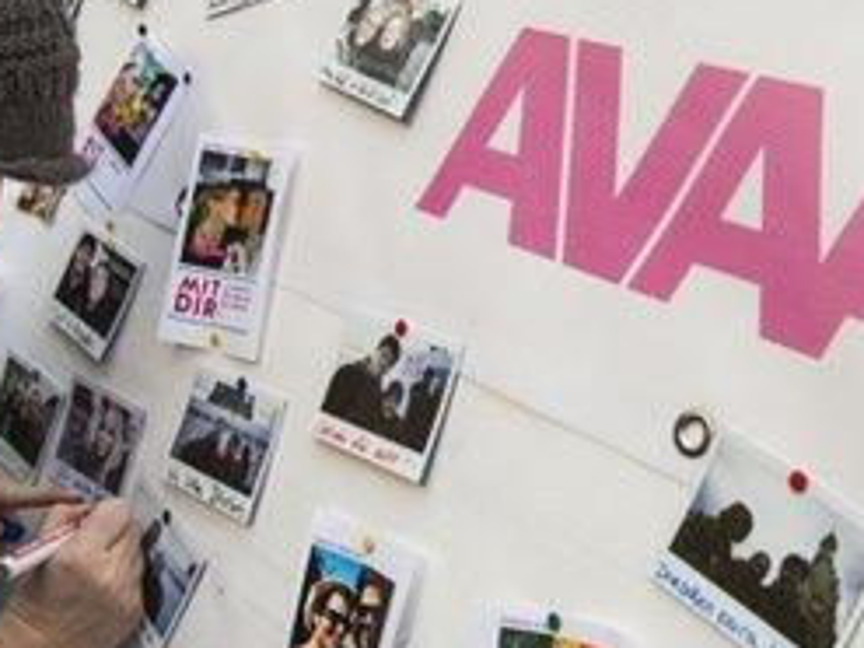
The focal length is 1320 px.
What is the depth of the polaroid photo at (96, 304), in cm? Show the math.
Edge pixels: (118, 242), (73, 344)
Real size ≈ 10.0 cm
Size in the image = √((118 − 73)² + (344 − 242)²) = 111 px
Distance from the camera = focal length × real size / size in the image = 1320 × 10.0 / 111 = 118.9 cm
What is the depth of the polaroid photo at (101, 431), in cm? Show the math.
Edge pixels: (112, 390), (78, 493)
Real size ≈ 9.3 cm
Size in the image = √((112 − 78)² + (493 − 390)²) = 108 px
Distance from the camera = focal length × real size / size in the image = 1320 × 9.3 / 108 = 113.7 cm
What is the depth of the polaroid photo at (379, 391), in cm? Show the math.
Edge pixels: (412, 322), (366, 462)
Real size ≈ 10.4 cm
Size in the image = √((412 − 366)² + (462 − 322)²) = 147 px
Distance from the camera = focal length × real size / size in the image = 1320 × 10.4 / 147 = 93.4 cm
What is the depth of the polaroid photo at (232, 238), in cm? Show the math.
Edge pixels: (243, 145), (206, 351)
Real size ≈ 16.9 cm
Size in the image = √((243 − 206)² + (351 − 145)²) = 209 px
Distance from the camera = focal length × real size / size in the image = 1320 × 16.9 / 209 = 106.7 cm
